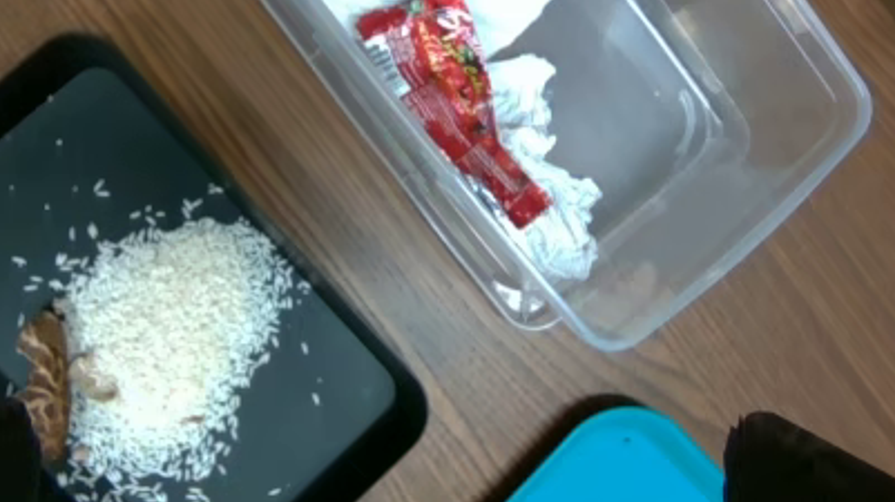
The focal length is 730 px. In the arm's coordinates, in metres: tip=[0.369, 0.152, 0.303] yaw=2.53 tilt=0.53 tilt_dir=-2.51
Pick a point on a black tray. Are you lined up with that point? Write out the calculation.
Black tray: at (68, 128)
Spot straight below the gripper: (283, 268)
Gap right in the picture ≈ -0.114 m
Gap up in the picture ≈ 0.075 m
Picture right, in the arm's axes = (cos(yaw), sin(yaw)) = (cos(2.53), sin(2.53)) = (-0.819, 0.574)
Picture up, in the arm's axes = (-sin(yaw), cos(yaw)) = (-0.574, -0.819)
Move = gap right * picture right + gap up * picture up = -0.114 * (-0.819, 0.574) + 0.075 * (-0.574, -0.819) = (0.050, -0.127) m
Target = tip + move = (0.369, 0.152) + (0.050, -0.127) = (0.419, 0.025) m
Length of the move = sqrt(0.050^2 + (-0.127)^2) = 0.136 m
Lined up (within 0.02 m)? 0.136 >= 0.02, so no
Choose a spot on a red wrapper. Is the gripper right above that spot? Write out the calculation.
Red wrapper: at (420, 39)
Spot straight below the gripper: (283, 268)
Gap right in the picture ≈ 0.067 m
Gap up in the picture ≈ 0.122 m
Picture right, in the arm's axes = (cos(yaw), sin(yaw)) = (cos(2.53), sin(2.53)) = (-0.819, 0.574)
Picture up, in the arm's axes = (-sin(yaw), cos(yaw)) = (-0.574, -0.819)
Move = gap right * picture right + gap up * picture up = 0.067 * (-0.819, 0.574) + 0.122 * (-0.574, -0.819) = (-0.125, -0.061) m
Target = tip + move = (0.369, 0.152) + (-0.125, -0.061) = (0.244, 0.091) m
Length of the move = sqrt((-0.125)^2 + (-0.061)^2) = 0.139 m
Lined up (within 0.02 m)? 0.139 >= 0.02, so no
